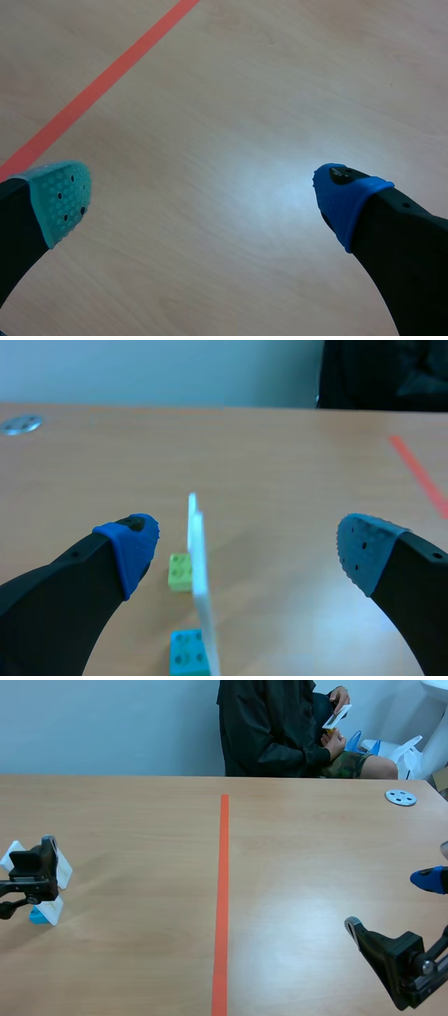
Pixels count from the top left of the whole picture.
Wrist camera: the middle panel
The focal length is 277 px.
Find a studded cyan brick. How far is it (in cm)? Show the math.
Position in the image: (187, 656)
Edges: (170, 652), (205, 652)
Size in pixels = 205 − 170 = 35 px
Physical size ≈ 2.8 cm
Depth = focal length × physical size / size in pixels = 277 × 2.8 / 35 = 22.2 cm
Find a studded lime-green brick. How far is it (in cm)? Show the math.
Position in the image: (180, 570)
Edges: (179, 553), (179, 591)
Size in pixels = 591 − 553 = 38 px
Physical size ≈ 3.9 cm
Depth = focal length × physical size / size in pixels = 277 × 3.9 / 38 = 28.4 cm
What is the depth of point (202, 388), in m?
0.787
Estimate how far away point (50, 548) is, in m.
0.317
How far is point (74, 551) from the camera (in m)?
0.080
